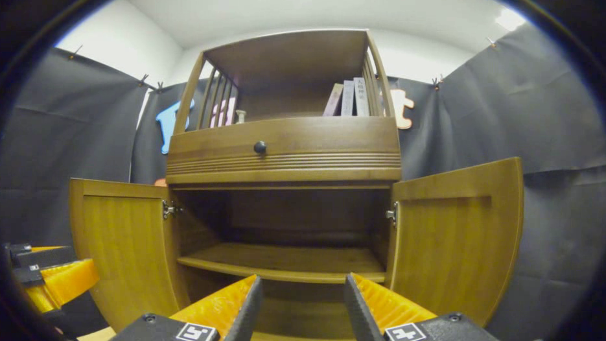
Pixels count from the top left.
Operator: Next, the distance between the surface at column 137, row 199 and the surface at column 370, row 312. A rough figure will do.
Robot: 46 cm
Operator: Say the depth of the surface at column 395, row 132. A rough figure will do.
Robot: 40 cm
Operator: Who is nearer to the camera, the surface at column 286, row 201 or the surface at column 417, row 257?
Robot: the surface at column 417, row 257
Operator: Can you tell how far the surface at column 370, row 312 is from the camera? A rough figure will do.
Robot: 8 cm
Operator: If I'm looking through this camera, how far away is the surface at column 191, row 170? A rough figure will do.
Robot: 44 cm
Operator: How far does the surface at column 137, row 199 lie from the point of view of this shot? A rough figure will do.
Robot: 33 cm
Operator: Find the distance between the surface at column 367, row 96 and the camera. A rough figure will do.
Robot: 68 cm
